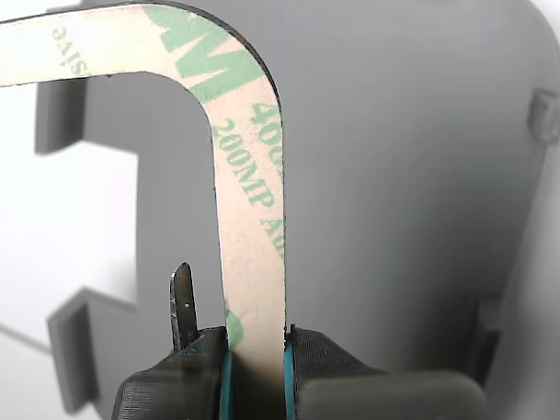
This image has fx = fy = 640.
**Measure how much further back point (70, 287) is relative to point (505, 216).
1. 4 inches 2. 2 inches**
1. 4 inches

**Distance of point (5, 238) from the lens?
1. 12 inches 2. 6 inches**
1. 12 inches

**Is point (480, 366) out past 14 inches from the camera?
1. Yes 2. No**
2. No

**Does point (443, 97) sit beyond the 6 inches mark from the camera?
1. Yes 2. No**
1. Yes

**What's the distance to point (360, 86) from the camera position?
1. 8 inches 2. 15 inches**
1. 8 inches

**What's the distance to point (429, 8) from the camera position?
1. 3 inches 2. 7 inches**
2. 7 inches

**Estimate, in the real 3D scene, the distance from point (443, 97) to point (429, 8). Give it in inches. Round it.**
1 inch

